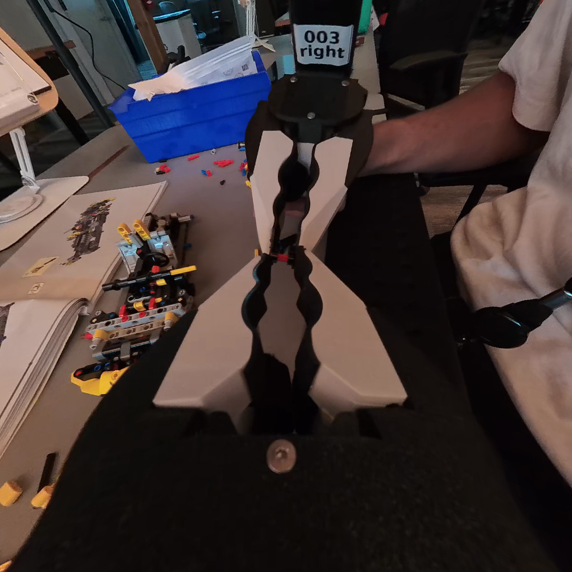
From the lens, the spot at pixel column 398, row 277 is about 8.3 inches away.
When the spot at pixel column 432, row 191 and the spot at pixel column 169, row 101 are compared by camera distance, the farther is the spot at pixel column 432, row 191.
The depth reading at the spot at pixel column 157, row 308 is 8.7 inches.
